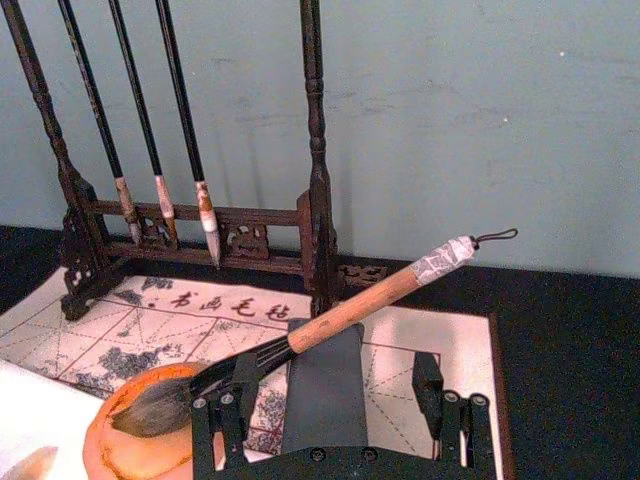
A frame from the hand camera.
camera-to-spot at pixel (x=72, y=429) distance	0.28 m
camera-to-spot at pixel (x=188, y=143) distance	0.31 m
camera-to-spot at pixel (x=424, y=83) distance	0.36 m
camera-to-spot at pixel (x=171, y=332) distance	0.37 m
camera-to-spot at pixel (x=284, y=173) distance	0.45 m
